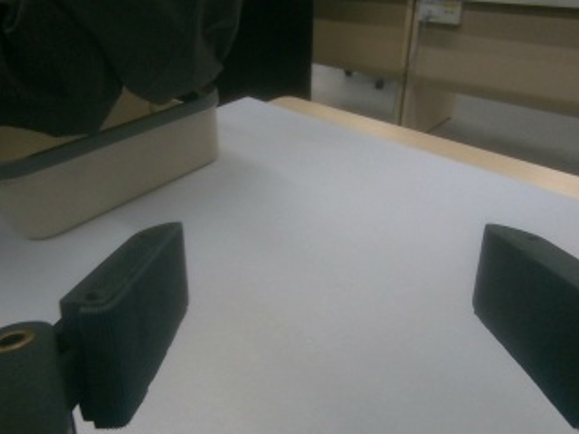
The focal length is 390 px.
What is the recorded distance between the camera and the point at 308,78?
1.542m

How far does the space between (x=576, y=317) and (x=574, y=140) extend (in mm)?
2452

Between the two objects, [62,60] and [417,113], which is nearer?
[62,60]

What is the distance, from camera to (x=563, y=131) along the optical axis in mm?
2093

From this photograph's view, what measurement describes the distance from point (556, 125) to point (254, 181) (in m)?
2.315

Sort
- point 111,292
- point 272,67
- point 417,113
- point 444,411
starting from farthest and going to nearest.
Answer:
point 417,113
point 272,67
point 444,411
point 111,292

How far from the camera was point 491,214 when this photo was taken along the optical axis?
0.396 m

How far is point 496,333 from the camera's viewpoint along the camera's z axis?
0.297 ft

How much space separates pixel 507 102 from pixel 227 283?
5.342 feet

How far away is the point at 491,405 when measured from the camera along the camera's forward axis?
0.777 ft

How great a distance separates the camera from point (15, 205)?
0.362 meters

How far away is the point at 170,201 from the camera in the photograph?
1.439 feet

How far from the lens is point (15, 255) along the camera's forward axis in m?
0.370

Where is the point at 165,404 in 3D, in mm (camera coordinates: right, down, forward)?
(-78, 117, 246)

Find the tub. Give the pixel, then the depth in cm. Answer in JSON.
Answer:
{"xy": [93, 170], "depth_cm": 39.3}

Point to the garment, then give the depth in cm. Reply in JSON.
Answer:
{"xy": [73, 53], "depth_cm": 32.6}

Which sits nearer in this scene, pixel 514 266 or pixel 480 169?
pixel 514 266

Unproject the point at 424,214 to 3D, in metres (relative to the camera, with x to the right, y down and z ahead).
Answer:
(0.138, -0.003, 0.400)

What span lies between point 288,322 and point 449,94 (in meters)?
2.218
